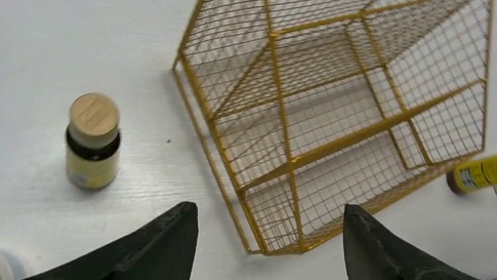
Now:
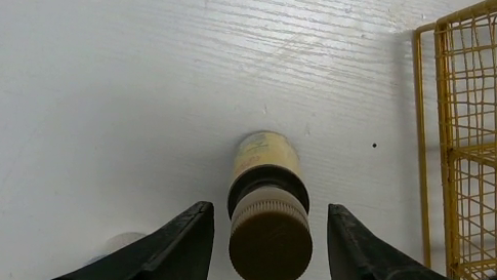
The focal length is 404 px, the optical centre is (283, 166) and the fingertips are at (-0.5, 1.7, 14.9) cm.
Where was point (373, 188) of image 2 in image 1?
[177, 170]
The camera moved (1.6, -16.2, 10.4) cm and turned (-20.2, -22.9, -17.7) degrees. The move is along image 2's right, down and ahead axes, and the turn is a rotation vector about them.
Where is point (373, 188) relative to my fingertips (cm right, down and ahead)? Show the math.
Match in image 1: (177, 170)
Lens distortion: small
With the camera's turn undone = (177, 170) rotated by (20.2, 22.9, 17.7) degrees = (366, 15)
Disparity in y = 15 − 188 = -173 px
Pixels from centre = 15 − 166 = -151 px
Depth = (focal length × move down − pixels from centre × move ahead) ÷ disparity = (404 × (-16.2) − (-151) × 10.4) ÷ (-173) = (-6544.8 − (-1570.4)) ÷ (-173) = -4974.4 ÷ (-173) = 28.8 cm
Right of the camera = (x − centre x) × depth ÷ focal length = (373 − 283) × 28.8 ÷ 404 = 6.4 cm
Down from the camera = (y − centre y) × depth ÷ focal length = (188 − 166) × 28.8 ÷ 404 = 1.6 cm
From the fingertips = (right, down, depth) − fingertips = (6.4, 1.6, 28.8) − (-0.5, 1.7, 14.9) = (6.9, -0.1, 13.9) cm
Is that point where the fingertips would close? no
